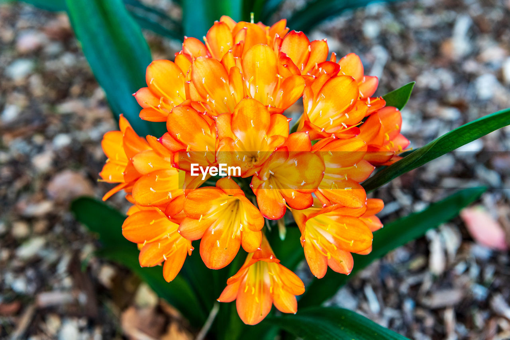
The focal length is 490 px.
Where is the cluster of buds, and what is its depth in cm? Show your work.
Location: (258, 154)
Opposite edges: (123, 233), (375, 88)
Span in pixels = sqrt((375 - 123)^2 + (233 - 88)^2) = 291 px
Real span ≈ 16.5 cm
Distance from the camera = focal length * real span / span in pixels = 490 * 16.5 / 291 = 27.8 cm
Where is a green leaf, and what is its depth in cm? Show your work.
Location: (393, 240)
Opposite edges: (299, 301), (484, 187)
Span in pixels = sqrt((484 - 299)^2 + (301 - 187)^2) = 217 px
Real span ≈ 15.8 cm
Distance from the camera = focal length * real span / span in pixels = 490 * 15.8 / 217 = 35.7 cm
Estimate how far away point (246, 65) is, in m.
0.276
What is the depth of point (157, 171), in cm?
28.1
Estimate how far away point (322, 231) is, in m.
0.294
